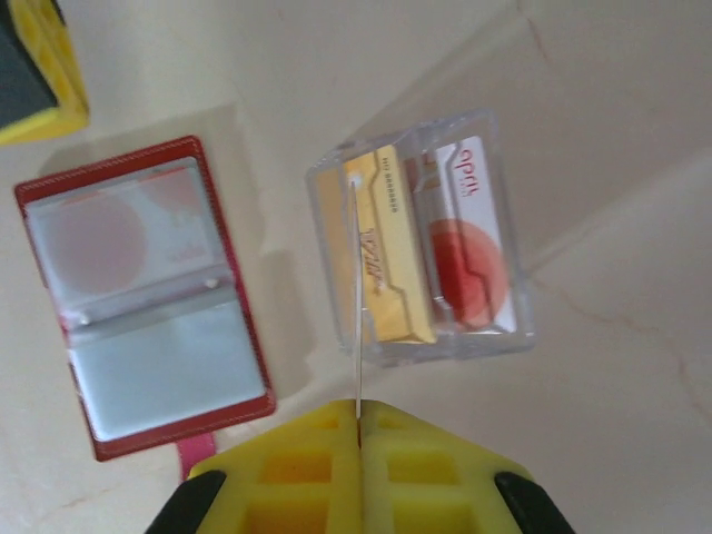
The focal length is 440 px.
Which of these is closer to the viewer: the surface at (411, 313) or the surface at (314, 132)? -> the surface at (411, 313)
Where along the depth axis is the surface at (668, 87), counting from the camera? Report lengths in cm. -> ~24.0 cm
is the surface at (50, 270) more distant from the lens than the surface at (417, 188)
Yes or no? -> yes
